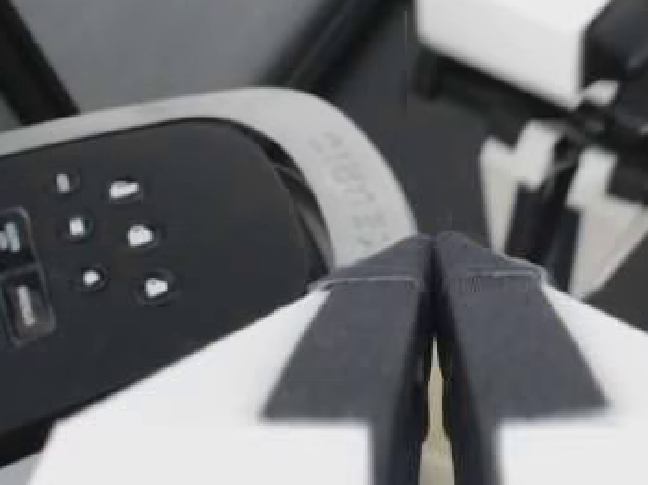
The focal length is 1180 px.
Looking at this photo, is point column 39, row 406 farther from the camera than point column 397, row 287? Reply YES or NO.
YES.
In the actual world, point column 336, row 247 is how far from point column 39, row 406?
7.8 centimeters.
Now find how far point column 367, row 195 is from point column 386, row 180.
0.7 centimeters.
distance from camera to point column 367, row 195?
30.1 centimeters.
